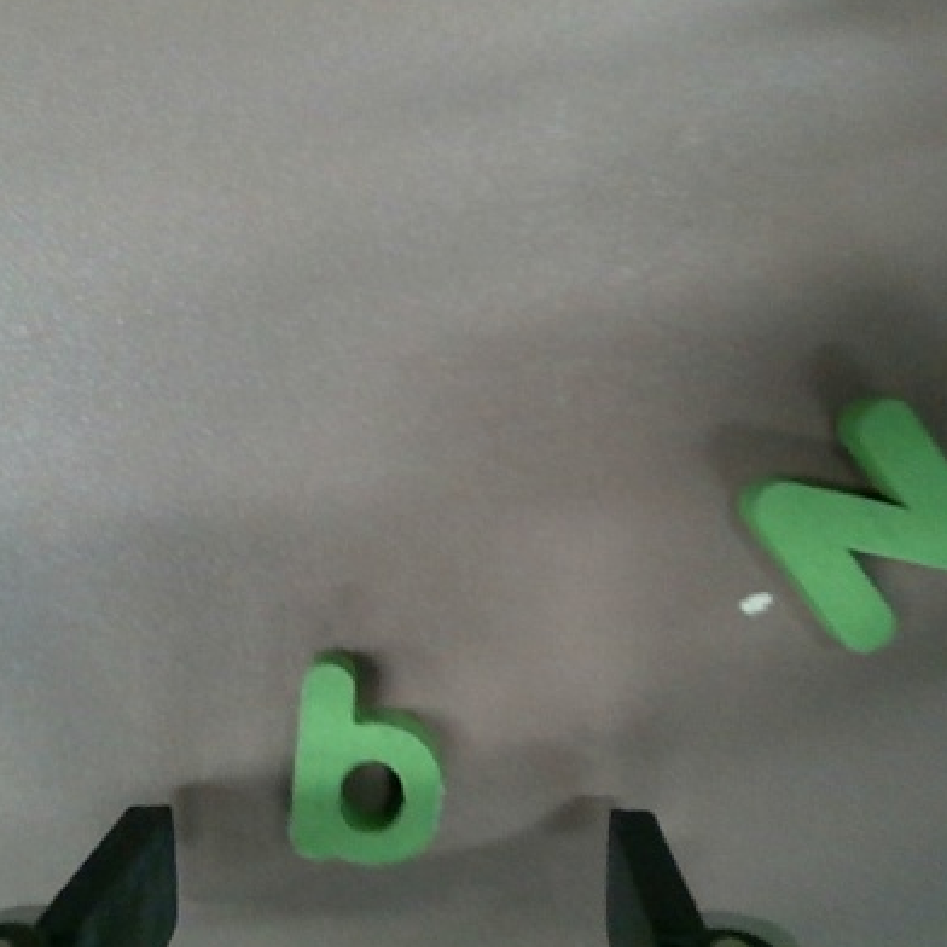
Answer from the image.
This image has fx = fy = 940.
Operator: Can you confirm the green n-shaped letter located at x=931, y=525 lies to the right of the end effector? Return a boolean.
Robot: True
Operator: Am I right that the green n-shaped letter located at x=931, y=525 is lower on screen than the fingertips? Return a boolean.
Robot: False
